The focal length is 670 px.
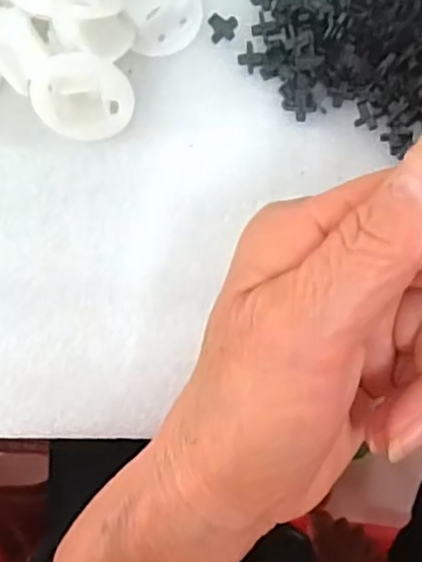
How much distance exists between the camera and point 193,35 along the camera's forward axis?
0.257 meters

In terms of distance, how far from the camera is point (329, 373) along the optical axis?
6.14 inches

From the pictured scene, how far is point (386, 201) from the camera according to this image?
16.1 centimetres

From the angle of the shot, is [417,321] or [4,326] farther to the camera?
[4,326]

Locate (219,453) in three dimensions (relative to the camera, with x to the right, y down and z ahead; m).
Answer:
(0.002, 0.043, 0.163)

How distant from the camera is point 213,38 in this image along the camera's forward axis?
0.833 ft

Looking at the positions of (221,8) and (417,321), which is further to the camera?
(221,8)

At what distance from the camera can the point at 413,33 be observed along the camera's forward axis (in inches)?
9.29

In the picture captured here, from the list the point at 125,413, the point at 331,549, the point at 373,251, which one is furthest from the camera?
the point at 331,549

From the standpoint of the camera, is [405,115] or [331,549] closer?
[405,115]

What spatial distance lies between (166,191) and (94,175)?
27 millimetres

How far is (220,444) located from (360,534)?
0.662 m

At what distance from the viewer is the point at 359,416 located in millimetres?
199

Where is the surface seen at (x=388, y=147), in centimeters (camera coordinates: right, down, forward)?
(6.3, -4.7, 23.6)

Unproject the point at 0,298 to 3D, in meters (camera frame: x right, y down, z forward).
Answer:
(-0.073, 0.007, 0.245)

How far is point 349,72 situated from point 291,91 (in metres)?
0.021

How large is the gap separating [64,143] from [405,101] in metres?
0.122

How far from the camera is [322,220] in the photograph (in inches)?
6.69

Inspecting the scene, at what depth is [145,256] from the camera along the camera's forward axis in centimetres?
24.1

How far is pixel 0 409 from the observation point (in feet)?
0.776

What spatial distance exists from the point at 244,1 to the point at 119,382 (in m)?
0.145

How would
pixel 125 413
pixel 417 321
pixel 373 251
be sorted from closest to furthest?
pixel 373 251, pixel 417 321, pixel 125 413
